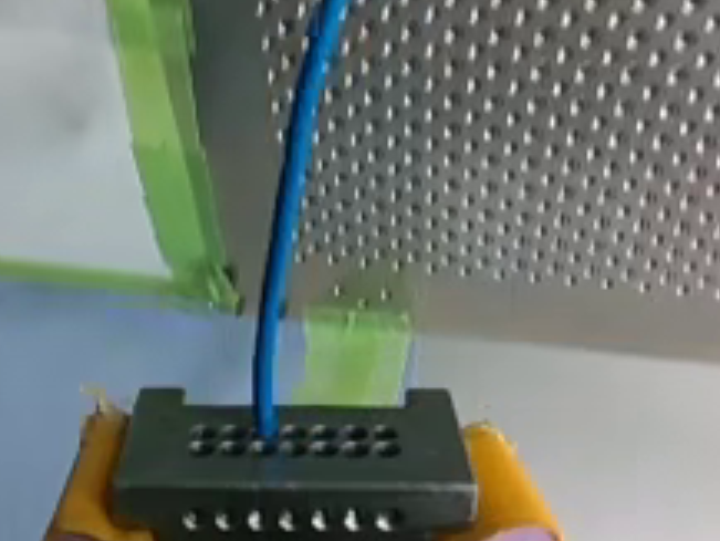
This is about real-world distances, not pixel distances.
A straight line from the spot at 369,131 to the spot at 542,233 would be 5 in long.
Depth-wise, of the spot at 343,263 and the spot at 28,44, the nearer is the spot at 28,44.
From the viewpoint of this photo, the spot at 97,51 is 20 in away.
